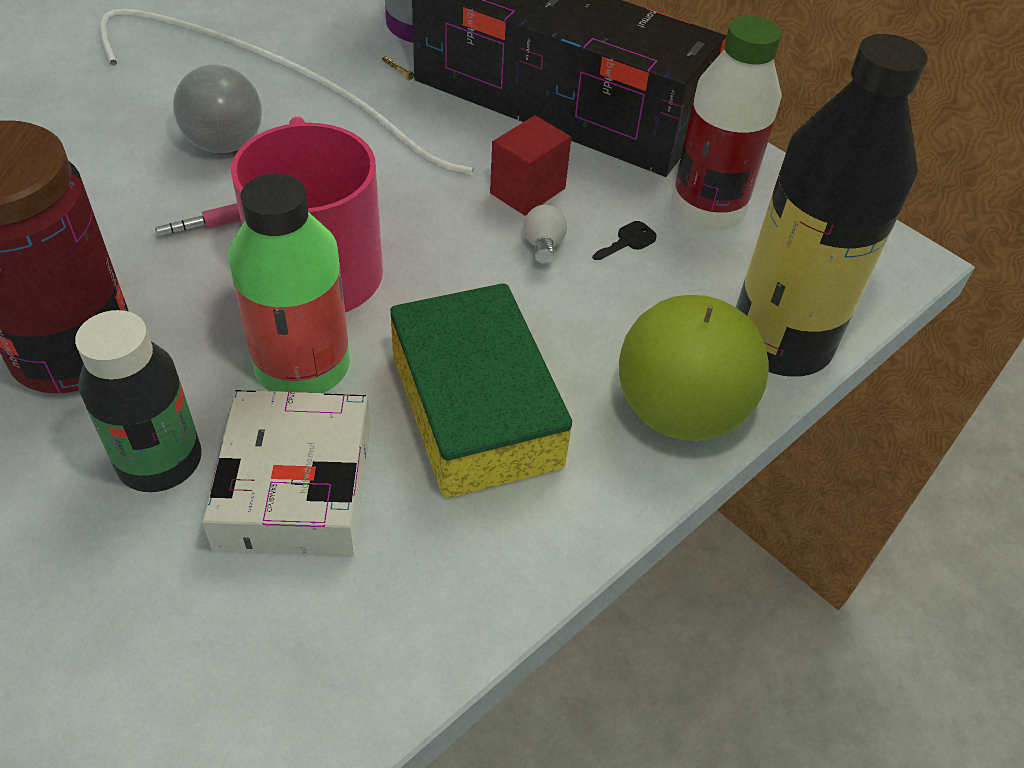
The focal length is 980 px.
Distance between the ball at x=217, y=108 and the key at x=630, y=239 please
(Unit: centimeters) Answer in JSON.
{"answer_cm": 27.6}

Distance between the spot at x=163, y=374 and the bottle at x=729, y=127 please
(Unit: centimeters) Answer in JSON.
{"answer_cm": 35.0}

Distance between the spot at x=458, y=165 and the spot at x=224, y=258 please
(Unit: centimeters) Answer in JSON.
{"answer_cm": 16.9}

Distance between the spot at x=334, y=609 and the spot at x=824, y=273 please
(Unit: centimeters) Answer in JSON.
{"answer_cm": 29.5}

Distance between the spot at x=27, y=681 and the spot at x=345, y=256 please
(Unit: centimeters) Answer in JSON.
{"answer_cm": 26.2}

Let me know the depth of the key at x=630, y=239. (Unit: centimeters) Answer in JSON.
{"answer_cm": 62.9}

what's the gap in depth from the spot at x=334, y=609 to the ball at x=217, y=108
(Unit: centimeters) Answer in JSON.
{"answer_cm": 16.7}

Where along the depth axis is the bottle at x=729, y=127, counting from the camera in centimeters? Answer in JSON.
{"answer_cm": 58.3}

